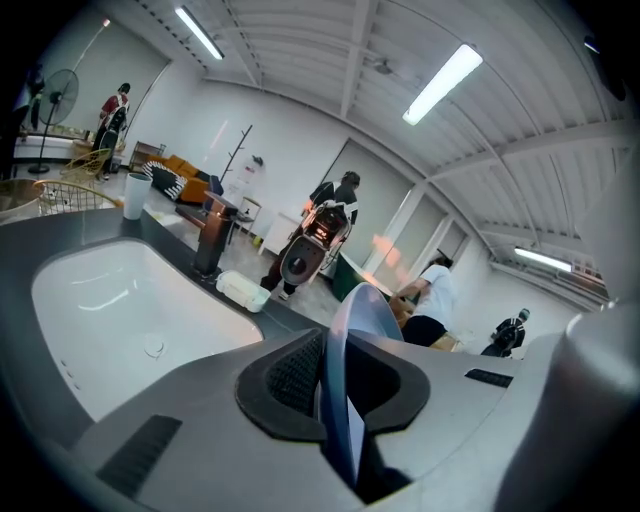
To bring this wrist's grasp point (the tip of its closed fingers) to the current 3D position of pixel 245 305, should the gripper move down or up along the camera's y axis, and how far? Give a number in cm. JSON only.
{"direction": "down", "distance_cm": 5.8}

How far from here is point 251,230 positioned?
2.627 m

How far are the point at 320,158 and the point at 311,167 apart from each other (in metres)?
0.238

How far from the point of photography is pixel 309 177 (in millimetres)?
2518

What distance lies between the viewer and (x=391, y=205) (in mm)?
2741

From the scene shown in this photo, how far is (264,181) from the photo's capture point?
96.65 inches

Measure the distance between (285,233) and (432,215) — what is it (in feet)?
9.769

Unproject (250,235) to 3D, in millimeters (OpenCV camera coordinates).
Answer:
(-1379, -362, 2651)

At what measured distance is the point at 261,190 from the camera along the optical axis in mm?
2486

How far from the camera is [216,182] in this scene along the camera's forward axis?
1532 mm

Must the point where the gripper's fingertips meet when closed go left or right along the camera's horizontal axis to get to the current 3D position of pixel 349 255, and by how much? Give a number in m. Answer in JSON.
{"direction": "right", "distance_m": 0.480}

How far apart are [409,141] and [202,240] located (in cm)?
309.6

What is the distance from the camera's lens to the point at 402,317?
2.119m

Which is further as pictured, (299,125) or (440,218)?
(440,218)

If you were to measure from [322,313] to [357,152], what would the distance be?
2.840 metres

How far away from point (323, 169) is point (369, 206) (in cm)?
109.0

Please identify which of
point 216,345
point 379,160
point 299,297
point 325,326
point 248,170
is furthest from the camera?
point 379,160

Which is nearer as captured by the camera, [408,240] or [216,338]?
[216,338]

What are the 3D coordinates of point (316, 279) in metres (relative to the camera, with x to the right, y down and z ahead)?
(-0.138, 0.437, 2.639)

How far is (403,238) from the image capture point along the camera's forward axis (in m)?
2.847

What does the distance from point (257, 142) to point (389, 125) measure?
233.3cm

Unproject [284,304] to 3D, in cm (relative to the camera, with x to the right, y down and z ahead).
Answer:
(-43.5, 54.4, 157.9)

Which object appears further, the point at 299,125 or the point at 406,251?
the point at 406,251

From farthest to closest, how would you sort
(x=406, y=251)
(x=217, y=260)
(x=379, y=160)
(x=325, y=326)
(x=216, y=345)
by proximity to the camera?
(x=406, y=251)
(x=379, y=160)
(x=325, y=326)
(x=217, y=260)
(x=216, y=345)

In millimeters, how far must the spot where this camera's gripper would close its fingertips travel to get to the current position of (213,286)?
316

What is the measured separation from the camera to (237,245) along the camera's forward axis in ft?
6.830

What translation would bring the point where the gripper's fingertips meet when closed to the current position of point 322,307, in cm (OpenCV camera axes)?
(-3.2, 64.5, 182.6)
